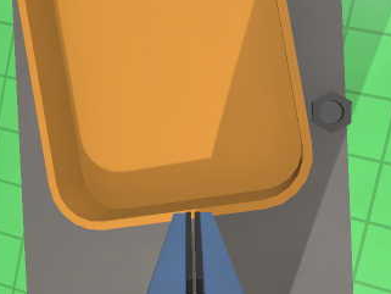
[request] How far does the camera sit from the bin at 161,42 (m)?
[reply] around 0.388 meters
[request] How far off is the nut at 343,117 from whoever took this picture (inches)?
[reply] around 13.4 inches
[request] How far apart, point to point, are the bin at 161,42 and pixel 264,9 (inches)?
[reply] around 4.0 inches
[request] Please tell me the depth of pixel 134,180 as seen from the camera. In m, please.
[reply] around 0.407 meters
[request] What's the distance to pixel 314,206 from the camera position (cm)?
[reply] around 37.0 centimeters
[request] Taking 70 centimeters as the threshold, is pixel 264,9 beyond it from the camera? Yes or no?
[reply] no
